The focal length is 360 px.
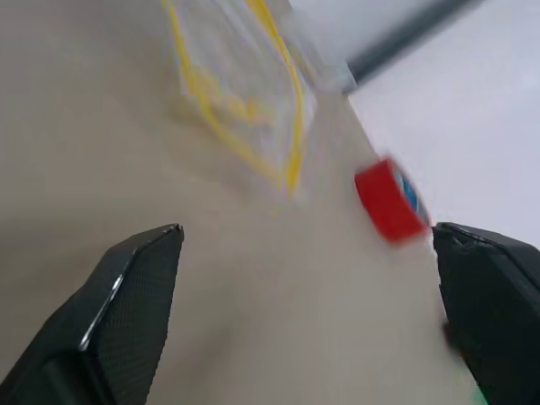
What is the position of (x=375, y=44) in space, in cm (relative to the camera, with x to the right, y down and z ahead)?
(24.2, -36.3, 80.8)

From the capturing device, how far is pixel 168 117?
0.192 m

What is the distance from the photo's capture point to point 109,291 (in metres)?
0.062

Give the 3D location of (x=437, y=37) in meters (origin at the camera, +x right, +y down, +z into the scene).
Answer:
(0.362, -0.357, 0.758)

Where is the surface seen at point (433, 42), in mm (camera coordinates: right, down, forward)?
(356, -348, 762)

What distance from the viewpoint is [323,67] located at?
1.704 feet

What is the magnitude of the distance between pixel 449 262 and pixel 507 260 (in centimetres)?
2.0

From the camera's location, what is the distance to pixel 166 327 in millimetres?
88

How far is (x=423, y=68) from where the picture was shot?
2.531 ft

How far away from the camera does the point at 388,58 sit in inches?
31.01

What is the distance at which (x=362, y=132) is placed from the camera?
0.615 metres

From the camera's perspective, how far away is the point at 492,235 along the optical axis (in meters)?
0.078

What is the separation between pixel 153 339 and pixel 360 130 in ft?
1.879

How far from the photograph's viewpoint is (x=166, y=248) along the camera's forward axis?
0.089 m

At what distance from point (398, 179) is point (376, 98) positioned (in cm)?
46.6
